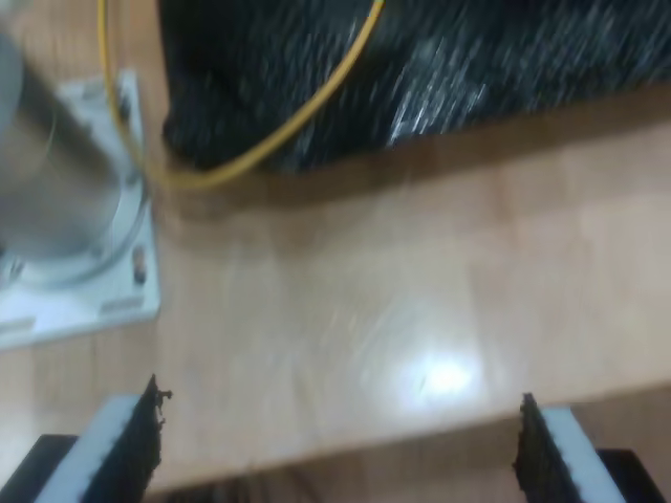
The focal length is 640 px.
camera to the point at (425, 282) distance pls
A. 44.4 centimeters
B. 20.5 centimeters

A

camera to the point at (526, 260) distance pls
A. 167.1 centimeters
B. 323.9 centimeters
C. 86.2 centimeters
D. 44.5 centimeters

D

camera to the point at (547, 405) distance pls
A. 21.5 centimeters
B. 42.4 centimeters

B

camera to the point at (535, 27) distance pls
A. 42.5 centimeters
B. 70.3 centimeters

A

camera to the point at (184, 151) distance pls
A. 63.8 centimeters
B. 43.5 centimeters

B

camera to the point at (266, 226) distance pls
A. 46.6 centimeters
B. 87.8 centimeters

A

